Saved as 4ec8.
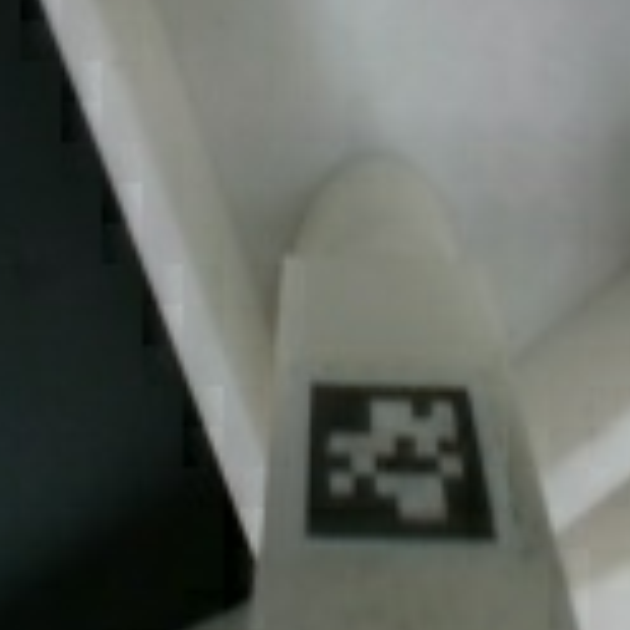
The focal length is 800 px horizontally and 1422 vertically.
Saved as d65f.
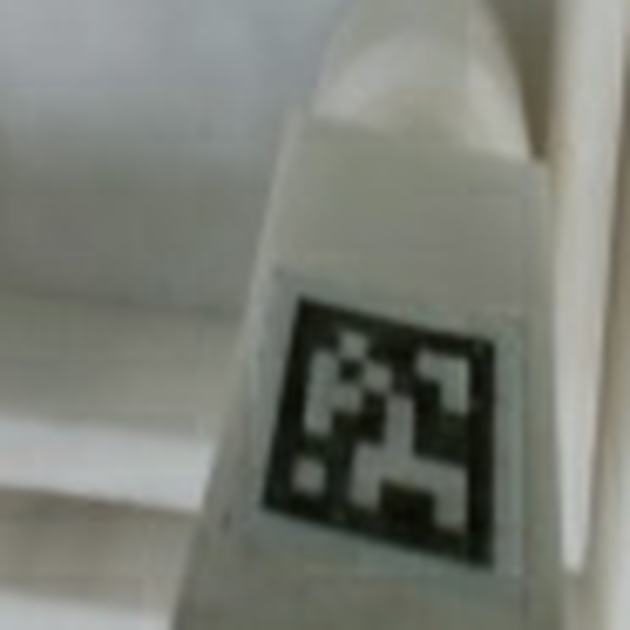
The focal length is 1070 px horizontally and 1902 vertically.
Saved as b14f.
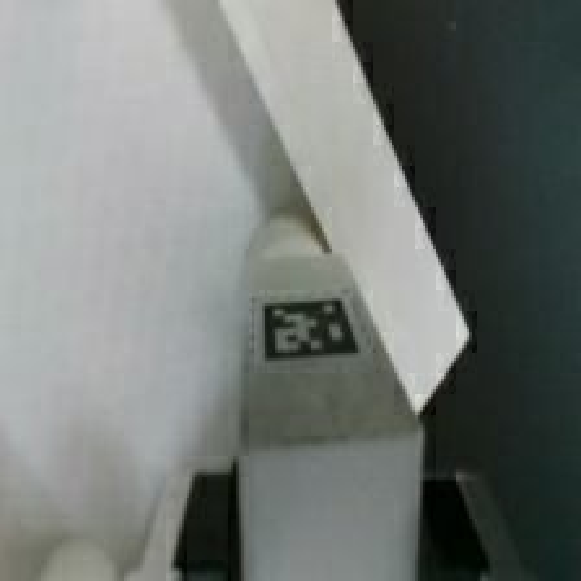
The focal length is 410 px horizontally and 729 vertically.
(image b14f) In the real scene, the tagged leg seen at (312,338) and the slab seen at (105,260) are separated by 106 mm, point to point.
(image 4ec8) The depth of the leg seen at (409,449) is 93 mm.
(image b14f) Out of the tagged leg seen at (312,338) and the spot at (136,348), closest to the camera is the tagged leg seen at (312,338).
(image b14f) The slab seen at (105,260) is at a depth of 157 mm.
